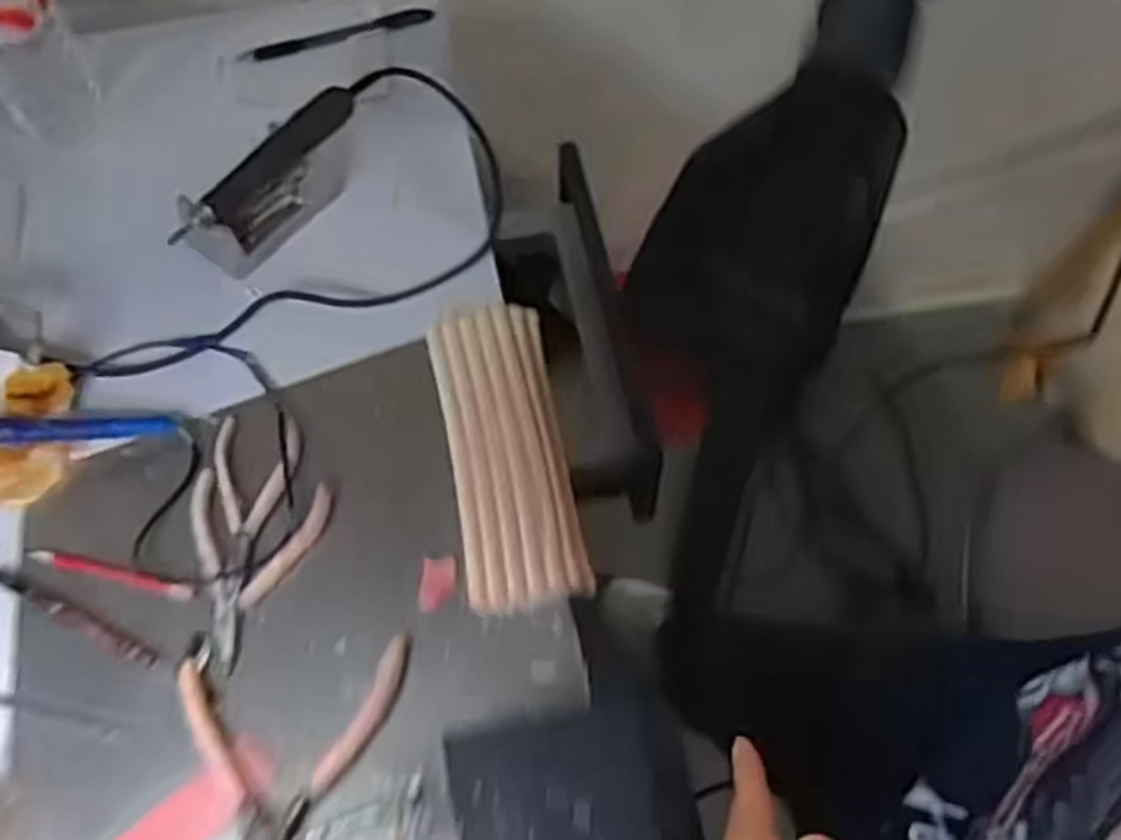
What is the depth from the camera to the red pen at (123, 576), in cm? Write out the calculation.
Opposite edges: (30, 552), (197, 594)
True size across the view ~ 10.3 cm
Apparent size = sqrt((197 - 30)**2 + (594 - 552)**2) = 172 px
Focal length ~ 1000 px
Depth = focal length * true size / apparent size = 1000 * 10.3 / 172 = 59.9 cm
